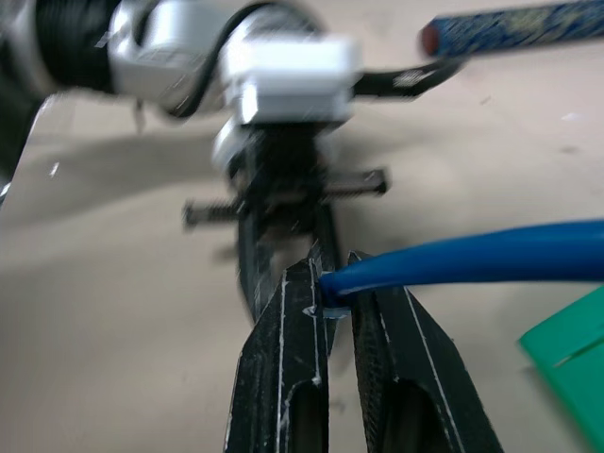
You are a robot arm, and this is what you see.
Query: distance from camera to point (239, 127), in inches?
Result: It's roughly 6.2 inches from the lens.
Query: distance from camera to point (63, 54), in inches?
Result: It's roughly 8.1 inches from the lens.
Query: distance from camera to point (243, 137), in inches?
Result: It's roughly 6.3 inches from the lens.
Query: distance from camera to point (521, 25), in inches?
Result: It's roughly 13.9 inches from the lens.
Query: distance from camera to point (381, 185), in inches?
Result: It's roughly 7.6 inches from the lens.
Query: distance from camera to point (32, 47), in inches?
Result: It's roughly 8.1 inches from the lens.
